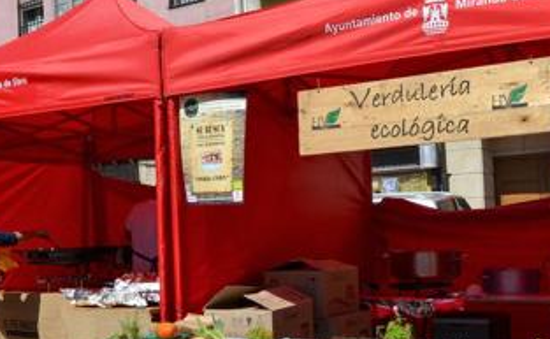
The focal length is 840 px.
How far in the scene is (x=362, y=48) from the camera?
4.36 m

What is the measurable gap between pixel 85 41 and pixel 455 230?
368cm

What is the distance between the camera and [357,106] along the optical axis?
176 inches

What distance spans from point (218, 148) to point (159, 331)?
1098 millimetres

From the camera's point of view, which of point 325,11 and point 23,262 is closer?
point 325,11

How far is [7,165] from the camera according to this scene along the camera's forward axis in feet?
28.2

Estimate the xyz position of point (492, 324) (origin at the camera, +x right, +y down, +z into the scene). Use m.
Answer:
(1.55, 1.11, 6.15)

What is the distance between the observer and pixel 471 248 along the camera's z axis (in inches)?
289

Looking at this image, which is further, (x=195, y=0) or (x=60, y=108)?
(x=195, y=0)

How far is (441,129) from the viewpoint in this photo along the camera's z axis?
13.6 feet

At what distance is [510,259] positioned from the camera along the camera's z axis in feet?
23.5

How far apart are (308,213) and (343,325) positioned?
1199mm

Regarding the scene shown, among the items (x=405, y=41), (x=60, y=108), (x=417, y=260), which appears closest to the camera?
(x=405, y=41)

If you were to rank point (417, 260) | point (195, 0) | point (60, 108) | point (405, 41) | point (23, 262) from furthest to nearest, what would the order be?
point (195, 0) → point (23, 262) → point (417, 260) → point (60, 108) → point (405, 41)

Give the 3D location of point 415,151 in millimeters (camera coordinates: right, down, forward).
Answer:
(2666, -330, 16381)

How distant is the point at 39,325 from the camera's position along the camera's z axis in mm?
6230

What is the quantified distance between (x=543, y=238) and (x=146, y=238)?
339 centimetres

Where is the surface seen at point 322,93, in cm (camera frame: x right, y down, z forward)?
(25, -41, 461)

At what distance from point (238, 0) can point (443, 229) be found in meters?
10.9

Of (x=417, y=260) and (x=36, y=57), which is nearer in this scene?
(x=36, y=57)

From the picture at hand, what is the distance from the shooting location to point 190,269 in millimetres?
5018

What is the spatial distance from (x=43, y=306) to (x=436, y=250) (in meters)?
3.42

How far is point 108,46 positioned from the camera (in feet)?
17.0
